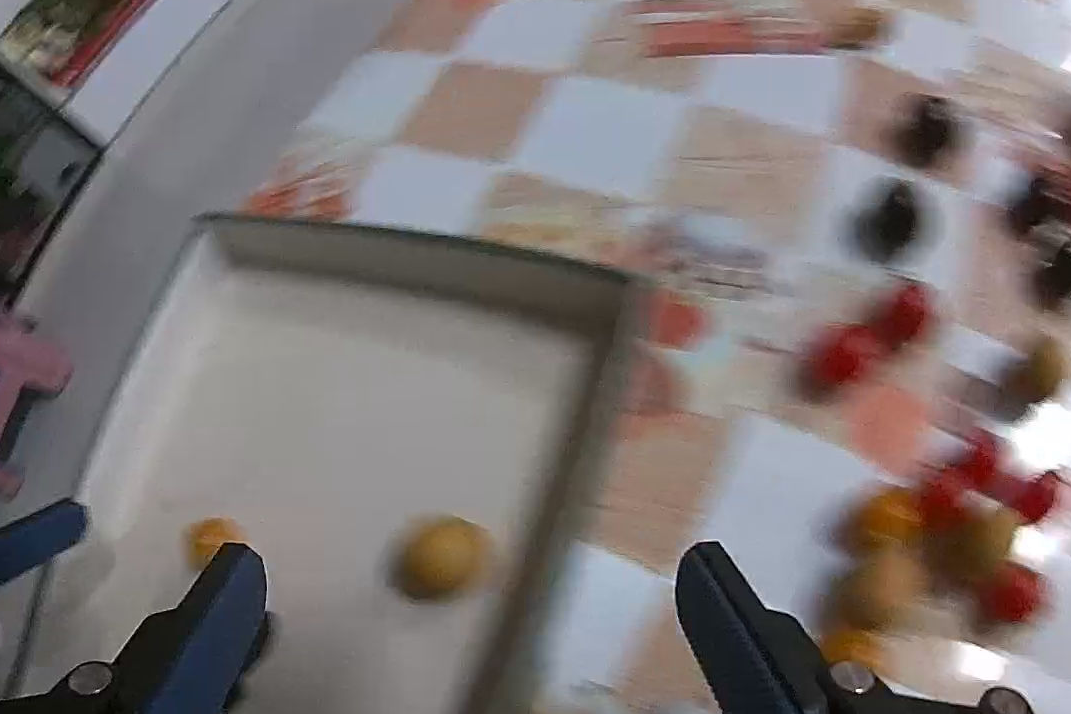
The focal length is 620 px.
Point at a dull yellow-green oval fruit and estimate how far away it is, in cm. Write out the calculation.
Location: (447, 553)
Endpoints: (399, 557), (488, 557)
Span in the image = 488 - 399 = 89 px
Physical span: about 2.9 cm
Depth = focal length * physical span / span in the image = 620 * 2.9 / 89 = 20.2 cm
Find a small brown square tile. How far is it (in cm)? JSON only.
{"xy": [475, 110], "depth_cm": 27.9}
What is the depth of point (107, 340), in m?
1.191
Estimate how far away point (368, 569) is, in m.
0.211
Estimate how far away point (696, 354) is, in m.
0.205
